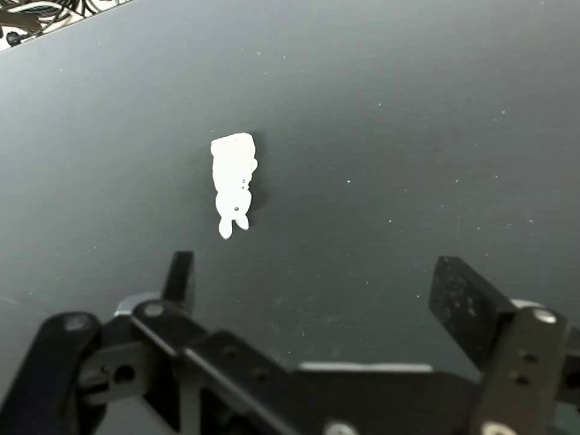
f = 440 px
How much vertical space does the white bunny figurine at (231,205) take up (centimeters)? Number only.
1.8
